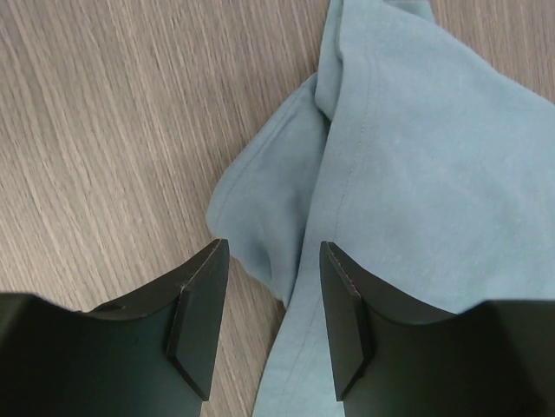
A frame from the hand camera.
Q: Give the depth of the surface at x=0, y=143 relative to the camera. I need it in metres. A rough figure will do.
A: Around 0.17m
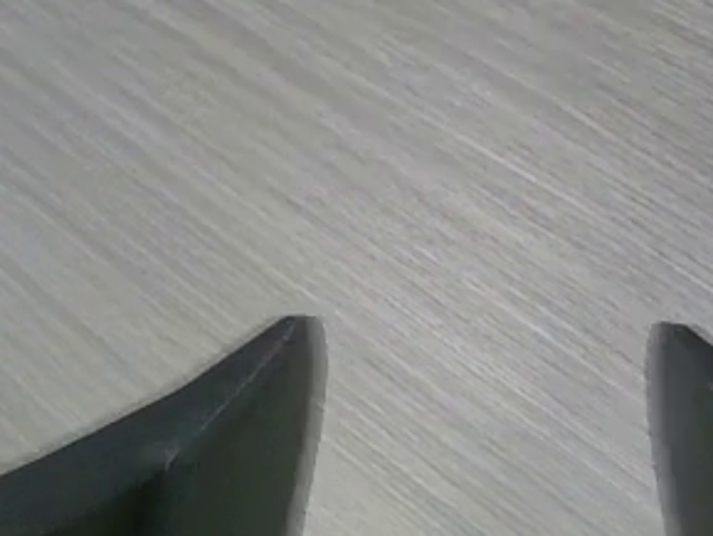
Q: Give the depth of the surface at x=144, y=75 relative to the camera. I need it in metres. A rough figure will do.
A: Around 0.41m
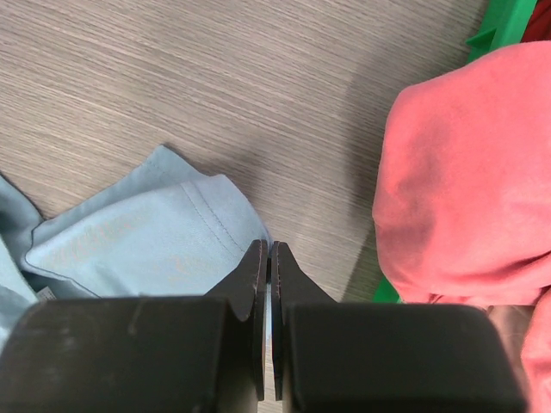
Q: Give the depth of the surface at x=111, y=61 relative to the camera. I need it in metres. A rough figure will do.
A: Around 0.25m
